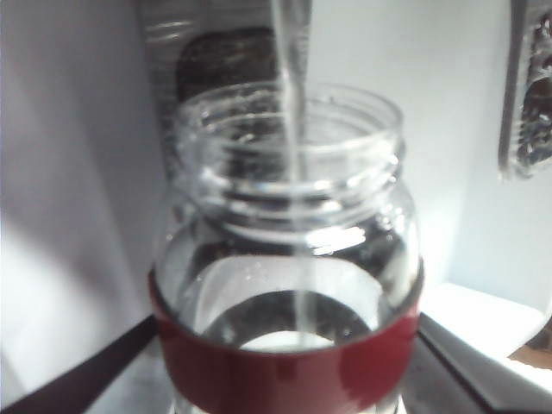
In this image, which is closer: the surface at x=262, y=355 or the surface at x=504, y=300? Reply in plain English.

Of the two, the surface at x=262, y=355 and the surface at x=504, y=300, the one nearest the camera is the surface at x=262, y=355.

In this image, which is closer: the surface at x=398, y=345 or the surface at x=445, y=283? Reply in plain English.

Of the two, the surface at x=398, y=345 and the surface at x=445, y=283, the one nearest the camera is the surface at x=398, y=345.

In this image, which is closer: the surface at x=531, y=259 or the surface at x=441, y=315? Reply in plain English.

Of the two, the surface at x=531, y=259 and the surface at x=441, y=315, the one nearest the camera is the surface at x=531, y=259.

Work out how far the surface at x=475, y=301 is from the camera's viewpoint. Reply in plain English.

The surface at x=475, y=301 appears at a camera distance of 0.244 meters.

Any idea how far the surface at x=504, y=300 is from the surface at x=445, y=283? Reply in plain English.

Straight-line distance, the surface at x=504, y=300 to the surface at x=445, y=283: 0.035 meters.

